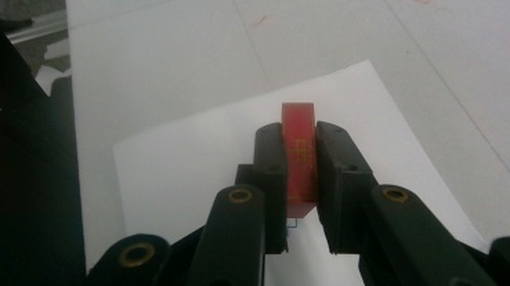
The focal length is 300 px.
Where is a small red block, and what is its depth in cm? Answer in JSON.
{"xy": [299, 152], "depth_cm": 9.6}
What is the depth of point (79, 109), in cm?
16.5
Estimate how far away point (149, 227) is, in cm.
13.7
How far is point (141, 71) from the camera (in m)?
0.176
